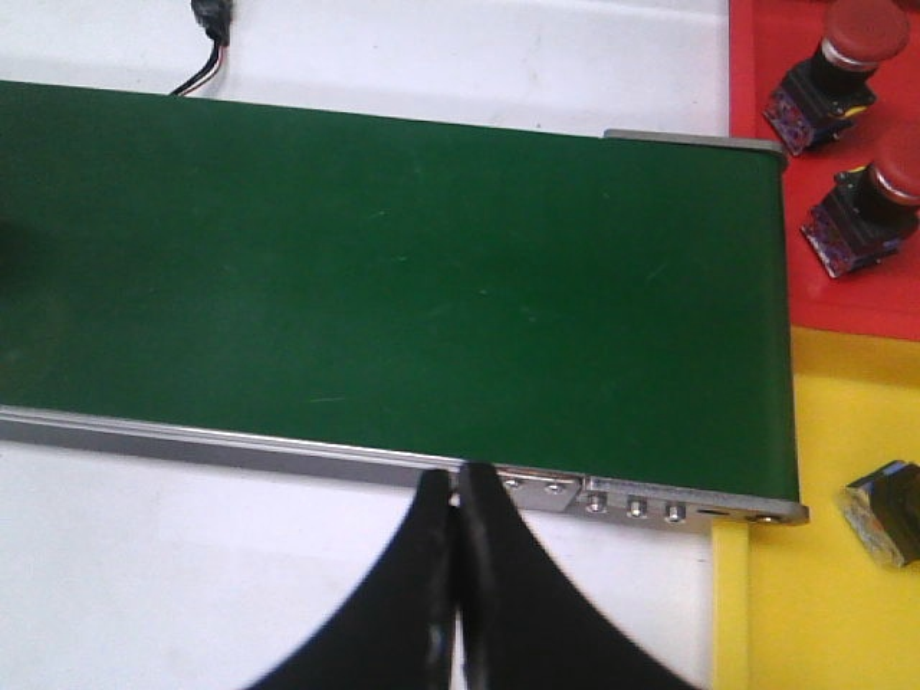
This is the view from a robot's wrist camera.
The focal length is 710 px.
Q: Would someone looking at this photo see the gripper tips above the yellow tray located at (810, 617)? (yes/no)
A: Yes.
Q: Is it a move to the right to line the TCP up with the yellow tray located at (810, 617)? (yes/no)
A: Yes.
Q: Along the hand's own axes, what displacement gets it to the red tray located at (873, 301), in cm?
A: 19.9cm to the right, 3.9cm down and 23.4cm forward.
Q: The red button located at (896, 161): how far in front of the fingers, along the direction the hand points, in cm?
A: 20.2cm.
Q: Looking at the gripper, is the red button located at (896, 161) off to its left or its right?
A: Right.
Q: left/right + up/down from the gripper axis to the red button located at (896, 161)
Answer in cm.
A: 17.7cm to the right and 3.2cm up.
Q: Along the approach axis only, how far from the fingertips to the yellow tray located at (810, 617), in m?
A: 0.138m.
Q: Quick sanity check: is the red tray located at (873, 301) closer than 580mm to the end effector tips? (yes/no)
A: Yes.
